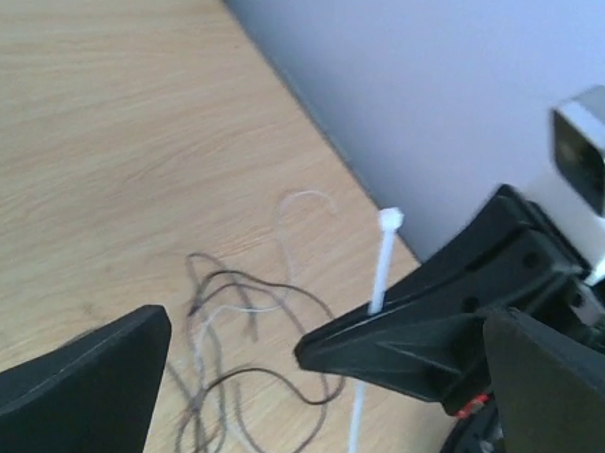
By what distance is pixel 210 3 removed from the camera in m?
0.80

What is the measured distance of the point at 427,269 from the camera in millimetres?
254

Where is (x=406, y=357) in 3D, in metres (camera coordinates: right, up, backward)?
(0.052, -0.065, -0.260)

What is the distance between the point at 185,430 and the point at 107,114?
340 millimetres

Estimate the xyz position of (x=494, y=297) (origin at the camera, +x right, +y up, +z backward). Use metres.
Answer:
(0.084, -0.031, -0.230)

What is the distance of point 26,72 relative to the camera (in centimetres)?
55.6

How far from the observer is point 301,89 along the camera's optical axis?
0.88 m

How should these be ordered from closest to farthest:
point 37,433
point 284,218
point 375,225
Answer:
point 37,433
point 284,218
point 375,225

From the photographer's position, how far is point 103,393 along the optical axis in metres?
0.11

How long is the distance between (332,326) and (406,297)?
3.7cm

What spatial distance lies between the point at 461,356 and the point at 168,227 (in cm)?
37.8

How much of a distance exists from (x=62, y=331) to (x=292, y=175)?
0.36 meters

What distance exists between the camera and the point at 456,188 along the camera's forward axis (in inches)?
31.13

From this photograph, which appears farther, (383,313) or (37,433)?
(383,313)

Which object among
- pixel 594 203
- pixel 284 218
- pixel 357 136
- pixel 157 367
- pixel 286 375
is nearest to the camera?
pixel 157 367

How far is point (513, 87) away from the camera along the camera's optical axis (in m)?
0.69

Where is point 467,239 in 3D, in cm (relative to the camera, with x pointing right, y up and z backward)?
(7.8, -0.6, -25.3)

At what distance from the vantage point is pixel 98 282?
0.48 m

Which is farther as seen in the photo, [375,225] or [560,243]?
[375,225]

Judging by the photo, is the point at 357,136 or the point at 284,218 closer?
the point at 284,218

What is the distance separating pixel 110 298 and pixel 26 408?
0.42 metres

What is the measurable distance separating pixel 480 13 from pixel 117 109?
17.97 inches

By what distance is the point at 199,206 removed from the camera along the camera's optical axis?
1.960 feet
